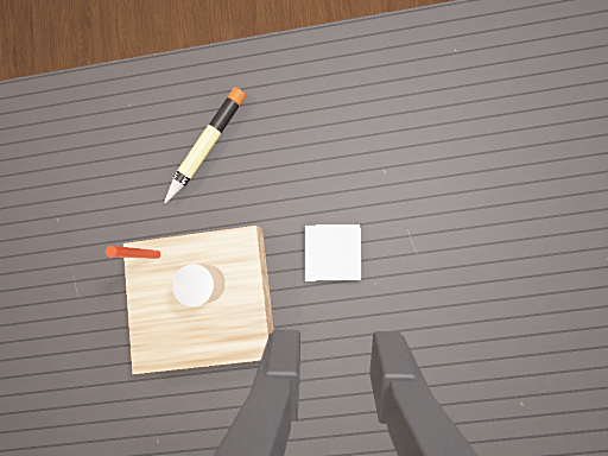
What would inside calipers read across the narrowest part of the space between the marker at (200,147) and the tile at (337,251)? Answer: Around 10.9 centimetres
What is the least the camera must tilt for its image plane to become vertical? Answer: Around 82°
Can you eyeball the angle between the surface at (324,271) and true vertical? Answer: Around 90°
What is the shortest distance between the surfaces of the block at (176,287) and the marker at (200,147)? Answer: Around 3.3 centimetres
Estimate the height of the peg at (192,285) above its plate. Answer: Around 3.0 centimetres
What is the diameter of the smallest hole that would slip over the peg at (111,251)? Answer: Around 0.7 centimetres
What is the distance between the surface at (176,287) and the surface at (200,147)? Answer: Around 12.7 centimetres
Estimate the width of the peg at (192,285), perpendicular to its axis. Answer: Around 3.1 centimetres
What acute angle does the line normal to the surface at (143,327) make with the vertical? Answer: Around 0°
